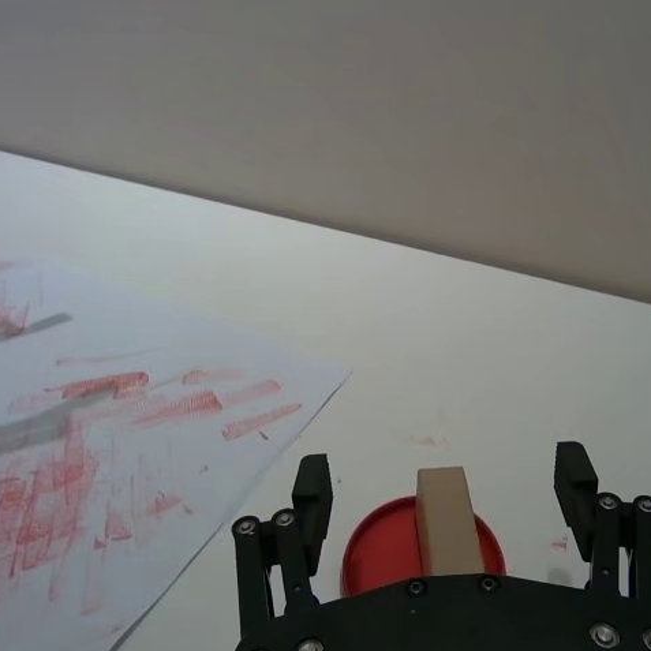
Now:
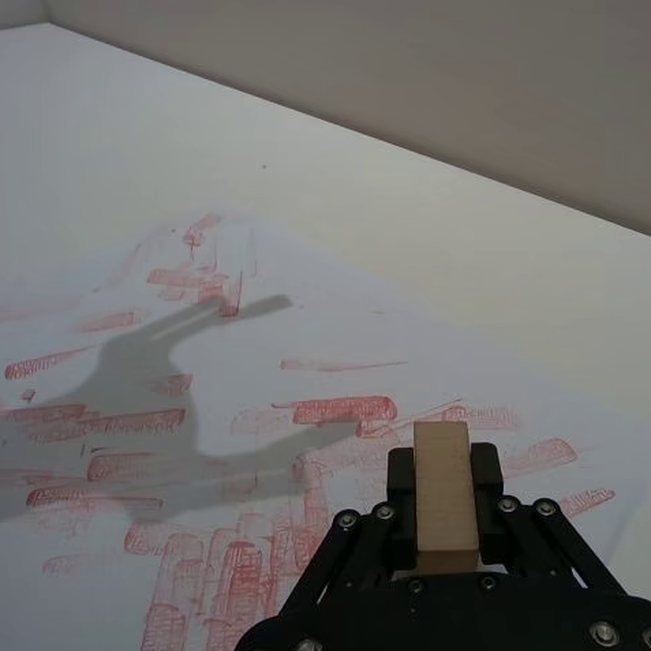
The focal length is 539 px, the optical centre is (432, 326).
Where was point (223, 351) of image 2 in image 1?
[5, 360]
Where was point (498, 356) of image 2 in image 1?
[235, 334]
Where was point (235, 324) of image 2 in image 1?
[18, 338]
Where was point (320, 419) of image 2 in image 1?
[84, 393]
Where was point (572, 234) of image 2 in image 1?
[314, 244]
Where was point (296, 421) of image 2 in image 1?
[65, 397]
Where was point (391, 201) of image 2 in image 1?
[166, 236]
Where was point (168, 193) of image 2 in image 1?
out of view
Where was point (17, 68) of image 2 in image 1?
out of view
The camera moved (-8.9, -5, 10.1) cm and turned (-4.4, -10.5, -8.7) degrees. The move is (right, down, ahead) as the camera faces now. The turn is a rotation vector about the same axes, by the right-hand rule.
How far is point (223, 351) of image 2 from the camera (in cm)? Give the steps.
Match in image 1: (5, 360)
Lens distortion: too large to triangulate
Depth ≈ 24.2 cm
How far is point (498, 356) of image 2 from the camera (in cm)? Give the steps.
Match in image 1: (235, 334)
Lens distortion: small
With the camera's turn undone = (235, 334) rotated by (4.4, 10.5, 8.7) degrees = (344, 272)
Disparity in x = 344 − 498 = -154 px
Pixels from centre = 344 − 432 = -88 px
Depth = (focal length × move right − pixels from centre × move ahead) / disparity = (539 × (-8.9) − (-88) × 10.1) / (-154) = (-4797.1 − (-888.8)) / (-154) = -3908.3 / (-154) = 25.4 cm
